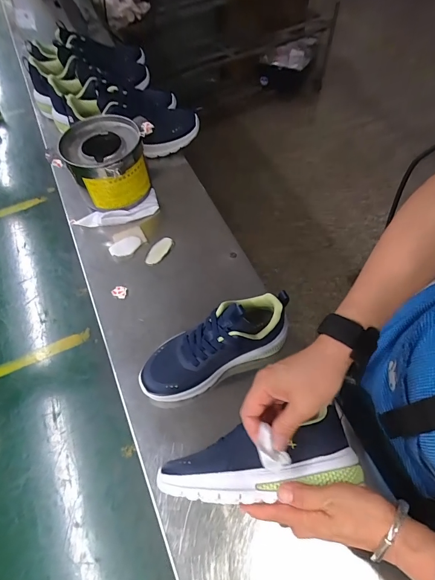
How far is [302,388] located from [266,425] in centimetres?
5.5

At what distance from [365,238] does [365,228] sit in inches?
2.03

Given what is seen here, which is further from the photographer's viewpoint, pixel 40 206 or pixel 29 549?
pixel 40 206

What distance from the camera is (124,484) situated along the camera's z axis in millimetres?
459

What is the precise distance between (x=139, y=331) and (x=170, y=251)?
156 mm

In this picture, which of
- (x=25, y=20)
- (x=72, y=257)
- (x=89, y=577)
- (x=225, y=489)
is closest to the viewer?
(x=225, y=489)

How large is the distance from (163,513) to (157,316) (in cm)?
26.3

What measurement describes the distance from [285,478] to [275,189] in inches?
59.16

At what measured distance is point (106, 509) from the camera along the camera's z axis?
443 mm

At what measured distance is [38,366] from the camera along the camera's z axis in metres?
0.535

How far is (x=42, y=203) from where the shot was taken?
28.22 inches

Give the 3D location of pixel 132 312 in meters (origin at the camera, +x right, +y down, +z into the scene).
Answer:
(-0.136, 0.036, 0.549)

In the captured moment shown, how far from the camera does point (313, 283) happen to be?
1358mm

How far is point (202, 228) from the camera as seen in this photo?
2.050 feet

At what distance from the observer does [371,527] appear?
29.2cm

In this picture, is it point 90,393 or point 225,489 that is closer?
point 225,489

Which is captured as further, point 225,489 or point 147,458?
point 147,458

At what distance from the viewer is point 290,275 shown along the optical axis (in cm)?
139.2

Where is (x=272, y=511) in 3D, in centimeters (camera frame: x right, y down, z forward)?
(5.3, 21.6, 33.7)

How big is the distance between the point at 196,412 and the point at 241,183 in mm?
1332

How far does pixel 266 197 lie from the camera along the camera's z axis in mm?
1640

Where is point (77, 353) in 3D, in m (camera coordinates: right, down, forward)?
(-0.222, 0.101, 0.545)

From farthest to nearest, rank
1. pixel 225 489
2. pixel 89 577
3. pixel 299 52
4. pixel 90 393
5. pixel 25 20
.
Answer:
1. pixel 299 52
2. pixel 25 20
3. pixel 90 393
4. pixel 89 577
5. pixel 225 489
